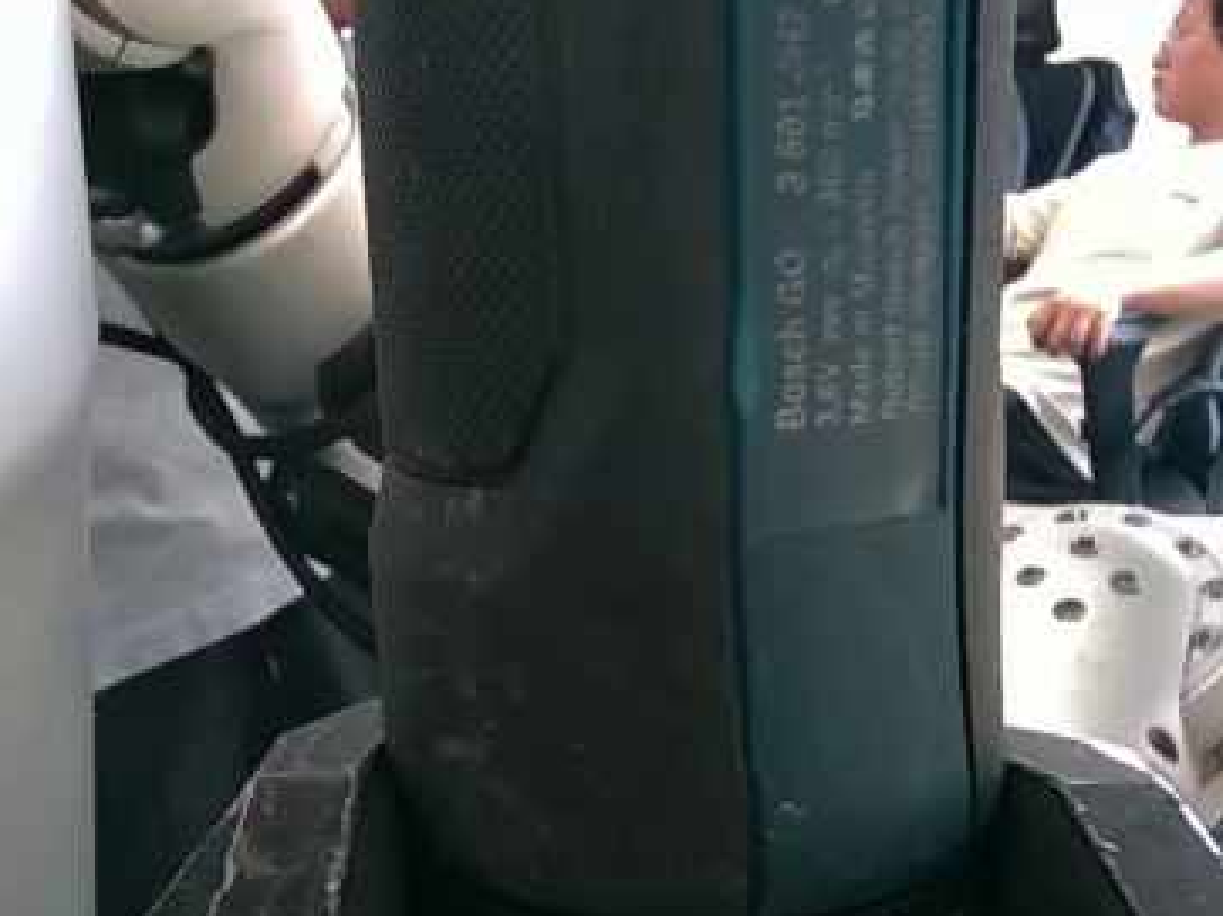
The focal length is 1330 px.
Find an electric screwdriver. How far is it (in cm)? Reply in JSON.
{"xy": [687, 92], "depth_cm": 6.2}
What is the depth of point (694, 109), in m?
0.062
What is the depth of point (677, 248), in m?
0.064
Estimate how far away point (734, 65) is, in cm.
6.2
